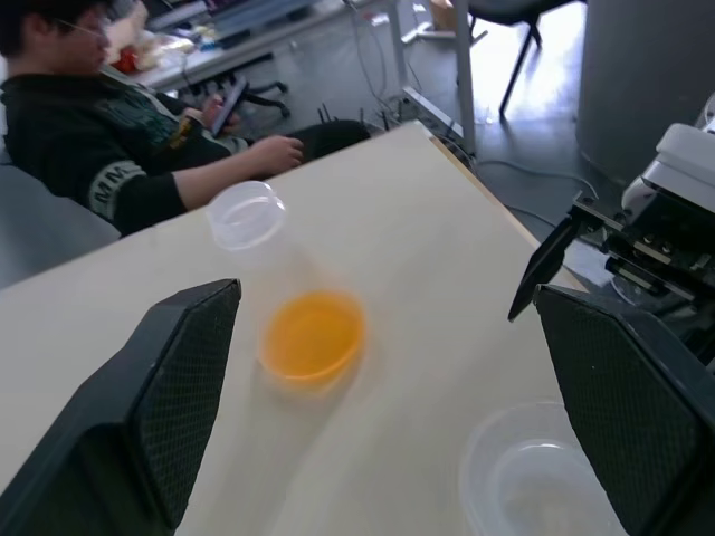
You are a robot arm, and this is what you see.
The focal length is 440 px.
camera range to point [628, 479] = 70mm
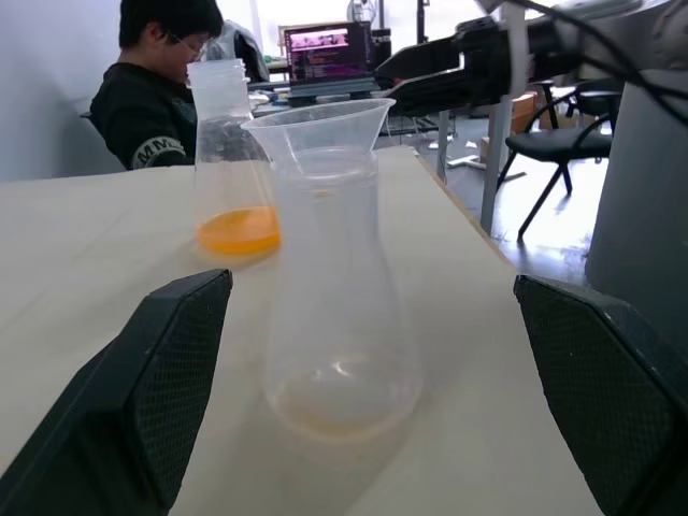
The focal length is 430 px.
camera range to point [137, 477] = 61mm
